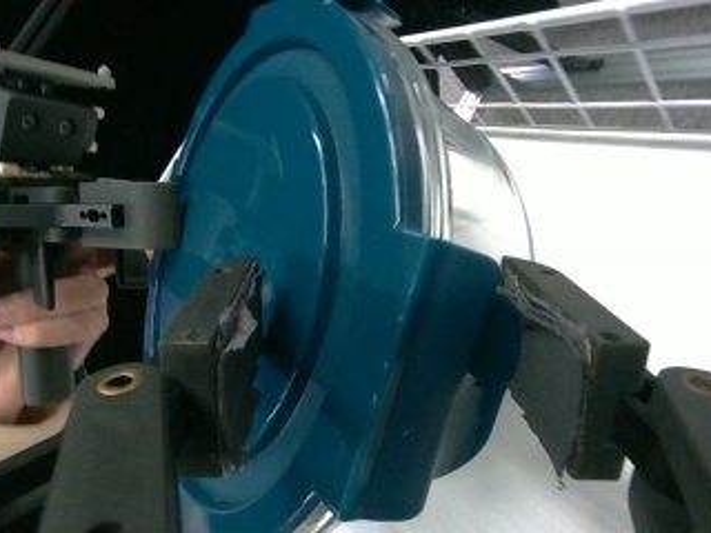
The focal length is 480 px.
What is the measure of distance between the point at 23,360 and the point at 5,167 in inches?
3.45

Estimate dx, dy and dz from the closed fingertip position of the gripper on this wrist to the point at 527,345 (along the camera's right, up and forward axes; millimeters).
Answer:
(25, -7, -28)

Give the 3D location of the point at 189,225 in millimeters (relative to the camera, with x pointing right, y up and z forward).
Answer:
(-62, 15, 180)

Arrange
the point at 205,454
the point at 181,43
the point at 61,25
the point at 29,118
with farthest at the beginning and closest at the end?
1. the point at 181,43
2. the point at 61,25
3. the point at 29,118
4. the point at 205,454

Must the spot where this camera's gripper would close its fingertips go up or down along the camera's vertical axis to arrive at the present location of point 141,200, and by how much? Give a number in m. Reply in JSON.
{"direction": "up", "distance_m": 0.028}

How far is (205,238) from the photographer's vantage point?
16.6cm

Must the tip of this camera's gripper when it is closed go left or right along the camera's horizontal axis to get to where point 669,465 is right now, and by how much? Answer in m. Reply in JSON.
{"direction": "right", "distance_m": 0.032}

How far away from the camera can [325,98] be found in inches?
4.10

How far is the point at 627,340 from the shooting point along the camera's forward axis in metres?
0.068

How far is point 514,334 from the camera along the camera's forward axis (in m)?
0.087

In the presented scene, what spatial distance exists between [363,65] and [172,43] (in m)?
1.141

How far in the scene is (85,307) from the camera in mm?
220

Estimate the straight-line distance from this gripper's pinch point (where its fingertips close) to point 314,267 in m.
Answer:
0.025

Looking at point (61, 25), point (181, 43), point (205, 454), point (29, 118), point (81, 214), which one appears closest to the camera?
point (205, 454)

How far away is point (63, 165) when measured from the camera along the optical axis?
0.228 metres

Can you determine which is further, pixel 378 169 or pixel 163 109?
pixel 163 109

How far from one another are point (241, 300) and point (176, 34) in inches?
45.99

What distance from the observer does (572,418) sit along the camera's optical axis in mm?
71

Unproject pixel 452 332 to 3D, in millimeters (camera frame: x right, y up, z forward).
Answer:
(15, -10, 76)

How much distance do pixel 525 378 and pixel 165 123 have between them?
116.9 centimetres

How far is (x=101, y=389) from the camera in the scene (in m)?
0.061

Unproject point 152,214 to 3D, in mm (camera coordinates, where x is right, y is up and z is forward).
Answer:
(-69, 18, 162)

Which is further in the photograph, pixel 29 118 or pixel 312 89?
pixel 29 118

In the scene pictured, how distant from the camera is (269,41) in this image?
13.8cm

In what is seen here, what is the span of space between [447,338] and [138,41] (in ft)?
3.812

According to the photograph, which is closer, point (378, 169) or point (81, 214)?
point (378, 169)

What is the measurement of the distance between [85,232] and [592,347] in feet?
0.545
